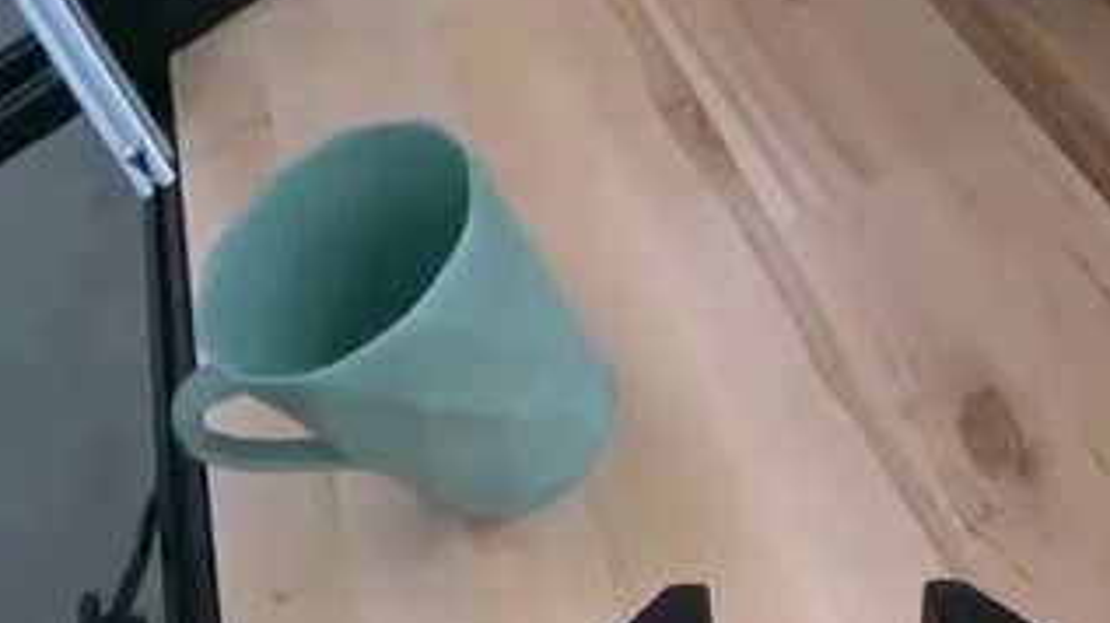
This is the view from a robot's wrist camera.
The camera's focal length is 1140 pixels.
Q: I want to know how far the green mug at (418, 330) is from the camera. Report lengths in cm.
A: 28.0 centimetres
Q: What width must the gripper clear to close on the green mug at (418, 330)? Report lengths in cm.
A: 11.3 centimetres
